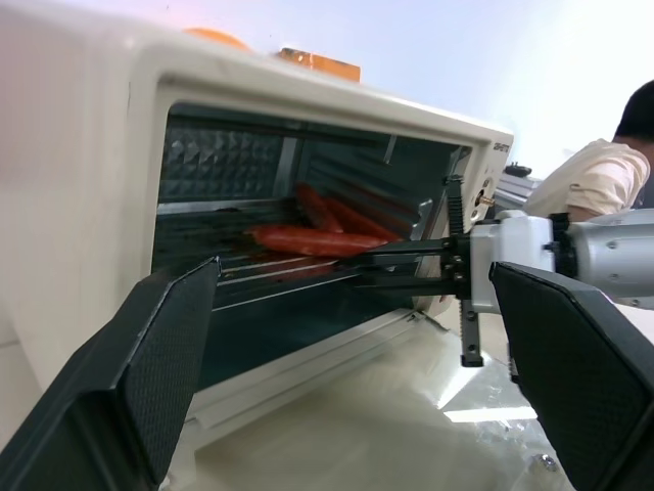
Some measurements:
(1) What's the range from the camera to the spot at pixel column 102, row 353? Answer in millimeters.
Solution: 61 mm
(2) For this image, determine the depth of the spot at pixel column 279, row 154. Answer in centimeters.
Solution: 47.6 cm
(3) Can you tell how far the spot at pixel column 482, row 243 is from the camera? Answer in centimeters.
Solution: 23.8 cm
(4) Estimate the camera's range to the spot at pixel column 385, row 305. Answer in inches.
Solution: 16.1 in
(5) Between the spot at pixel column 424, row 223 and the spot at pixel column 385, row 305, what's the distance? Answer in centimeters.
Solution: 9.3 cm
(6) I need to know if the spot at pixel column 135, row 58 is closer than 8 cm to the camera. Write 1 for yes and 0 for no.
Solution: 0
